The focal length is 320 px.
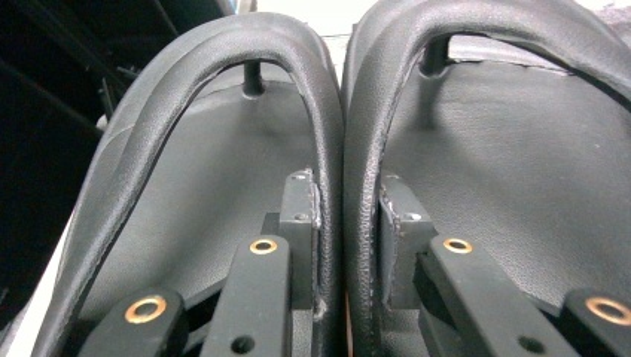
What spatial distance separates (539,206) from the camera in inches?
5.37

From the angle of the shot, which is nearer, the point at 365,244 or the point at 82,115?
the point at 365,244

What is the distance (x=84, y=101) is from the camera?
1099 mm

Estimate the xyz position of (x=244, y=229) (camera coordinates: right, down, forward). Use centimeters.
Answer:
(-3.2, 2.3, 14.8)

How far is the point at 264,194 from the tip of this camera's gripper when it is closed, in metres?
0.06

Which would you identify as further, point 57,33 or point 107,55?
point 107,55

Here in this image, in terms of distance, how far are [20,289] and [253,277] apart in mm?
1170

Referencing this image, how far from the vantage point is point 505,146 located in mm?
158

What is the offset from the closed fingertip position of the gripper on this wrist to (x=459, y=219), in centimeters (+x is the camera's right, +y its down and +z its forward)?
(4.9, 0.8, 1.7)

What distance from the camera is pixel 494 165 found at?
0.15 metres

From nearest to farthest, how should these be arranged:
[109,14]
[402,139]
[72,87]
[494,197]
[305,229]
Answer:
[305,229], [494,197], [402,139], [109,14], [72,87]

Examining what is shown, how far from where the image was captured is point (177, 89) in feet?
0.36

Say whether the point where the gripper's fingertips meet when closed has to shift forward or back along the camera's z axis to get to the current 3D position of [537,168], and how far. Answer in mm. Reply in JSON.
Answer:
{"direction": "forward", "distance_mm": 36}

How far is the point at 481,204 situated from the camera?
0.14m

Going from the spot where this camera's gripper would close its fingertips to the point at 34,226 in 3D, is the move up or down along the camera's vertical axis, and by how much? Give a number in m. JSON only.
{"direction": "down", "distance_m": 0.126}

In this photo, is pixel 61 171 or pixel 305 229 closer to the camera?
pixel 305 229

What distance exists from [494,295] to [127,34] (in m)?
1.23

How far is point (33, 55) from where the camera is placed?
0.93m

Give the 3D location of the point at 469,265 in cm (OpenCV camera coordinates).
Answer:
(3.2, 1.8, 6.6)

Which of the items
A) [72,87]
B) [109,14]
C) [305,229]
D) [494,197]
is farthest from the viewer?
[72,87]

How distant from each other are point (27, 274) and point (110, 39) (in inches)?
29.49

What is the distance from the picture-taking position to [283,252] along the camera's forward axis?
70 millimetres

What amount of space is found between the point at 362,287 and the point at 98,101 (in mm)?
1359

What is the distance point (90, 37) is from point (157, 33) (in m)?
0.24

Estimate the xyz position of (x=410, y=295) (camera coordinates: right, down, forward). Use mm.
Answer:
(24, 29, 80)

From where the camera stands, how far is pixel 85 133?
1.04 metres

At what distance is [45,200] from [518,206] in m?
1.17
